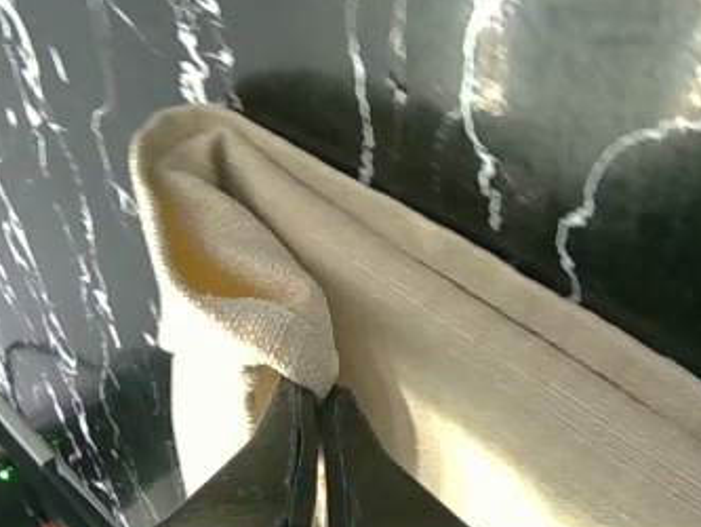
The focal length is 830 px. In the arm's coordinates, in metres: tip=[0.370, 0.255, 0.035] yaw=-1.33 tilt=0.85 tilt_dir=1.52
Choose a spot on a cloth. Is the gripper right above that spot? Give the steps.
Cloth: at (558, 433)
Going straight down, the gripper lands at: (377, 359)
Gap right in the picture ≈ 0.038 m
Gap up in the picture ≈ 0.008 m, ignoring height (the point only appears below the landing spot because of the viewpoint)
Picture right, in the arm's axes = (cos(yaw), sin(yaw)) = (cos(-1.33), sin(-1.33)) = (0.238, -0.971)
Picture up, in the arm's axes = (-sin(yaw), cos(yaw)) = (0.971, 0.238)
Move = gap right × picture right + gap up × picture up = 0.038 × (0.238, -0.971) + 0.008 × (0.971, 0.238) = (0.017, -0.035) m
Target = tip + move = (0.370, 0.255) + (0.017, -0.035) = (0.387, 0.220) m
Distance to move = √(0.017² + (-0.035)²) = 0.039 m
Lined up (within 0.02 m)? 0.039 ≥ 0.02, so no
